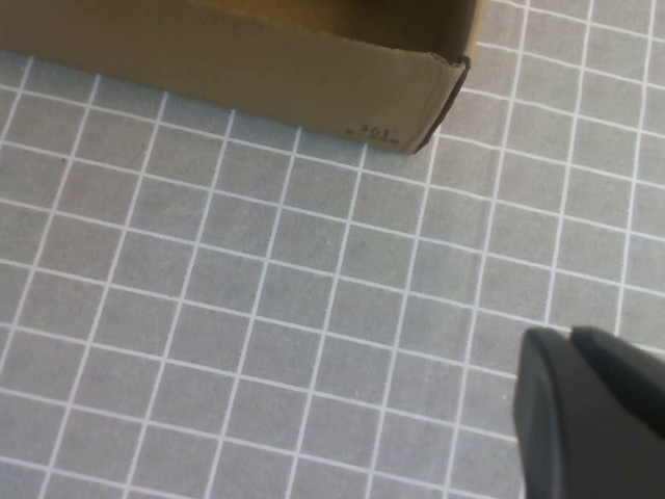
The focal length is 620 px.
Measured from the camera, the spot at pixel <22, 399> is 39.4 centimeters away.
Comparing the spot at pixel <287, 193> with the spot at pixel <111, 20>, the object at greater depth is the spot at pixel <287, 193>.
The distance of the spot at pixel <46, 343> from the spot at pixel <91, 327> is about 2.9 centimeters.
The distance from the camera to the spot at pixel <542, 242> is 44.2 centimeters.
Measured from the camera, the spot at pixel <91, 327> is 40.7 centimeters away.
